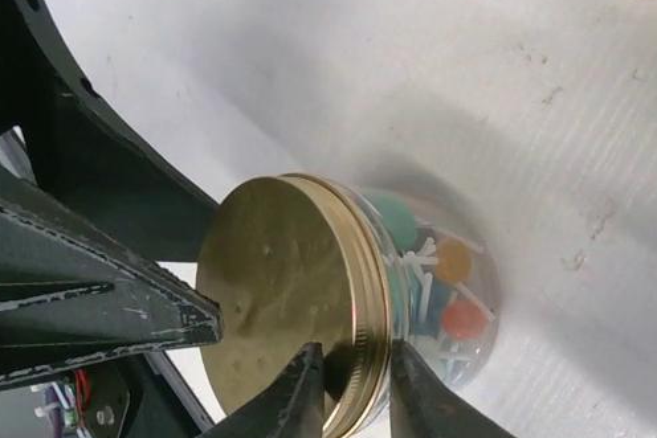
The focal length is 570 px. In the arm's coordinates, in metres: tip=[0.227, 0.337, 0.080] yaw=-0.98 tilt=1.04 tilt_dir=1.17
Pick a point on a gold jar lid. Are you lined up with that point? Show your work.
Gold jar lid: pixel (293, 279)
Where the gripper would land if lowered vertically: (355, 349)
Error right in the picture: about -0.022 m
Error up in the picture: about 0.017 m
Picture right, in the arm's axes = (cos(yaw), sin(yaw)) = (cos(-0.98), sin(-0.98)) = (0.557, -0.830)
Picture up, in the arm's axes = (-sin(yaw), cos(yaw)) = (0.830, 0.557)
Move = error right * picture right + error up * picture up = -0.022 * (0.557, -0.830) + 0.017 * (0.830, 0.557) = (0.002, 0.028) m
Target = tip + move = (0.227, 0.337) + (0.002, 0.028) = (0.229, 0.365) m
Distance to move = sqrt(0.002^2 + 0.028^2) = 0.028 m
Lined up (within 0.02 m)? 0.028 >= 0.02, so no
